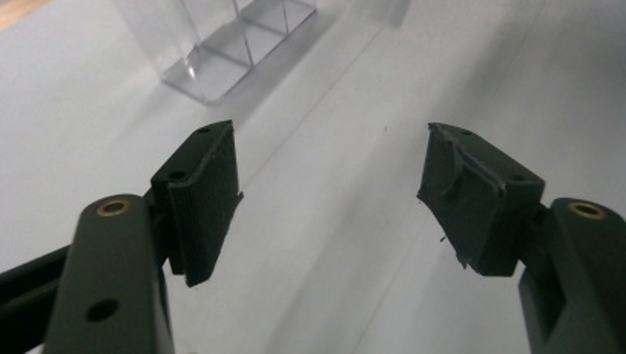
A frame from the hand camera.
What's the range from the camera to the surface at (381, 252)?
161mm

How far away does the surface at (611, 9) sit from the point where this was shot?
244mm

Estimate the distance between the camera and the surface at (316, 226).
170mm

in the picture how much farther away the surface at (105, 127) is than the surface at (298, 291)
68mm

